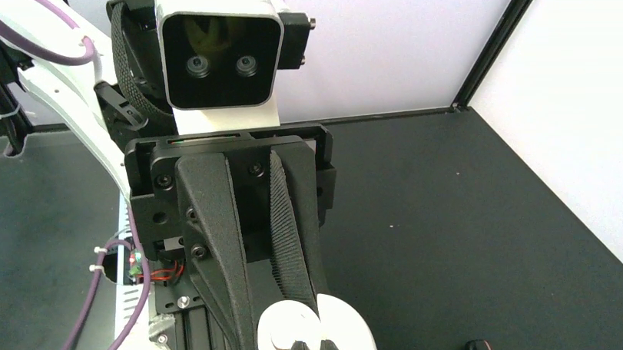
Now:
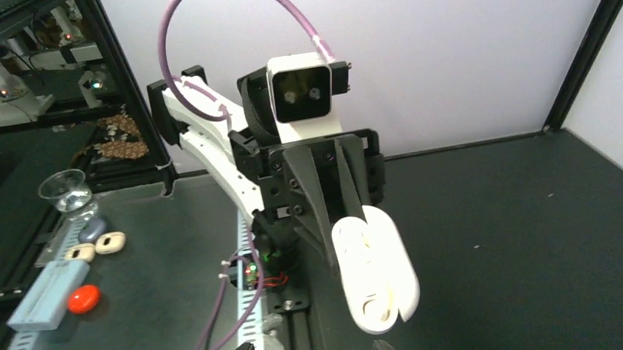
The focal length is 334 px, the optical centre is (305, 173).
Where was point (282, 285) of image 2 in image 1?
[176, 277]
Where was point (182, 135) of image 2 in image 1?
[22, 72]
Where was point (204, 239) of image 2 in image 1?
[70, 218]
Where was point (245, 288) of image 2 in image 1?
[127, 282]
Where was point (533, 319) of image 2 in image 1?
[440, 301]
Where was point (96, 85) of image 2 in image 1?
out of view
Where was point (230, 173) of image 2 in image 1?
[101, 138]
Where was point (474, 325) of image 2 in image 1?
[387, 311]
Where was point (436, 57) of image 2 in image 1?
[366, 16]
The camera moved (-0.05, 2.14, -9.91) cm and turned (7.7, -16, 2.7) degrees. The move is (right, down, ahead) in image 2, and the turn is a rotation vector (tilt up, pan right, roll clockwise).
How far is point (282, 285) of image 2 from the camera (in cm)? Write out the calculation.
Same point in image 1: (176, 277)
Lens distortion: small
Without the rotation = (176, 277) rotated by (-7.7, 16, -2.7) degrees = (277, 324)
Disparity in y = 324 - 285 = 39 px
Pixels from centre = 324 - 173 = 151 px
Depth = (focal length * move down - pixels from centre * move ahead) / disparity = (334 * 2.14 - 151 * (-9.91)) / 39 = (714.76 - (-1496.41)) / 39 = 2211.17 / 39 = 56.7 cm
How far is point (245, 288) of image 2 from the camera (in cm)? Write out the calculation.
Same point in image 1: (127, 282)
Lens distortion: small
Without the rotation = (127, 282) rotated by (-7.7, 16, -2.7) degrees = (234, 326)
Disparity in y = 326 - 288 = 38 px
Pixels from centre = 326 - 173 = 153 px
Depth = (focal length * move down - pixels from centre * move ahead) / disparity = (334 * 2.14 - 153 * (-9.91)) / 38 = (714.76 - (-1516.23)) / 38 = 2230.99 / 38 = 58.7 cm
